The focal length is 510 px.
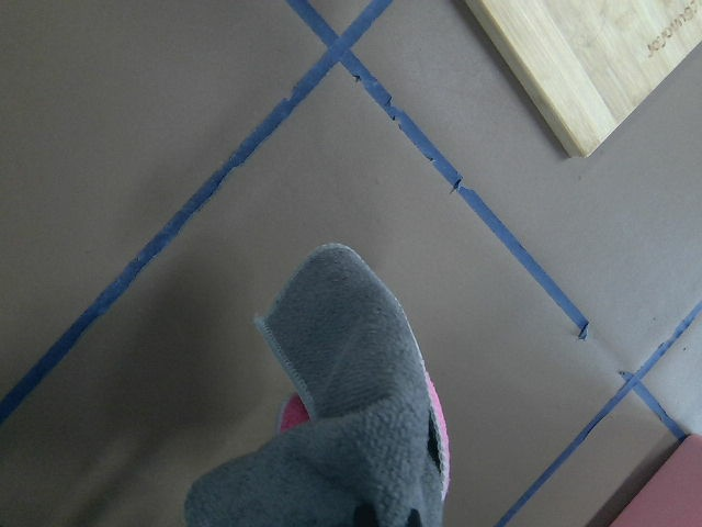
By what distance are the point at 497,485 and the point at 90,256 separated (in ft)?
1.271

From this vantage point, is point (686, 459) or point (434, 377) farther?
point (686, 459)

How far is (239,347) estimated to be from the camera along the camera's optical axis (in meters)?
0.362

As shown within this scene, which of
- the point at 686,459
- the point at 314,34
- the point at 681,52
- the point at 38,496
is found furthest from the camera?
the point at 686,459

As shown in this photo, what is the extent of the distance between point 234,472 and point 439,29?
0.300 m

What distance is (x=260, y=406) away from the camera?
0.378 m

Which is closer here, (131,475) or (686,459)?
(131,475)

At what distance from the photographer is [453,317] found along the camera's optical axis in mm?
405

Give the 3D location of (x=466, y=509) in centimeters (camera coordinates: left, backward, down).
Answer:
(-10.4, -46.0, 21.9)

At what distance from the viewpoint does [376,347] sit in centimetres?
22.3

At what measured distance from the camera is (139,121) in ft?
1.011

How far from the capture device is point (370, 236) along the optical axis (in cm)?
36.7

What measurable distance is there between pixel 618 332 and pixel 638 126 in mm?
177

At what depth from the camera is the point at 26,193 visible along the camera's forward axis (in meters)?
0.301

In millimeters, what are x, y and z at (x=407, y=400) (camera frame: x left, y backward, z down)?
(-21, -195, 51)

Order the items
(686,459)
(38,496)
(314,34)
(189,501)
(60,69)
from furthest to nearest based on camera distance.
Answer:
1. (686,459)
2. (38,496)
3. (314,34)
4. (60,69)
5. (189,501)

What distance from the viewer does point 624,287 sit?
44.4 centimetres

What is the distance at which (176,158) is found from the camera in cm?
31.9

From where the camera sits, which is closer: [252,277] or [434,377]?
[252,277]

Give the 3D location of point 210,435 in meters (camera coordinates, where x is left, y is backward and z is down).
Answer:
(0.103, -0.373, 0.123)

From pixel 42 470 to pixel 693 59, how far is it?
57.4 cm

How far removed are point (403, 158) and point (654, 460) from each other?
409mm

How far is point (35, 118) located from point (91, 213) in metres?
0.061
